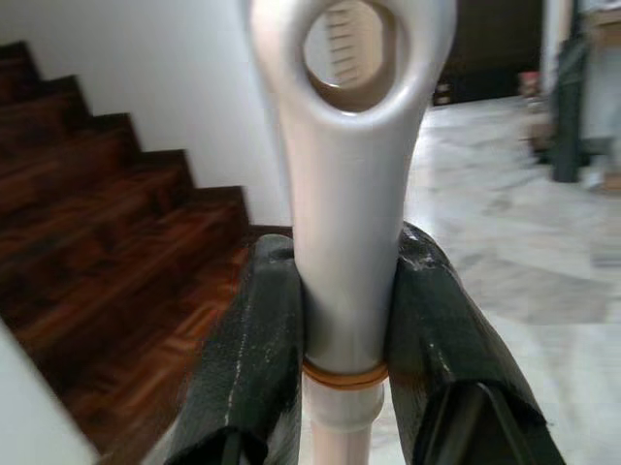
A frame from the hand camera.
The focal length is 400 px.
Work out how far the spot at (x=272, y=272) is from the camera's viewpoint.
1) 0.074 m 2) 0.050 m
1
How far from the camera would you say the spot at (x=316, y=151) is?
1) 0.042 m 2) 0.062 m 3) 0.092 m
2
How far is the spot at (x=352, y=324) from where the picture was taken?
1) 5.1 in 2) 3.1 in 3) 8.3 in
2
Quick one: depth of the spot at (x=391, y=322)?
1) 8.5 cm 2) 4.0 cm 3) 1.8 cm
1
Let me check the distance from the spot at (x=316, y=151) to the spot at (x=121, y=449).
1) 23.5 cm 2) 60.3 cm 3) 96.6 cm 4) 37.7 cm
3
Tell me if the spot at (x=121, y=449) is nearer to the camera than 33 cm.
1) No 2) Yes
1
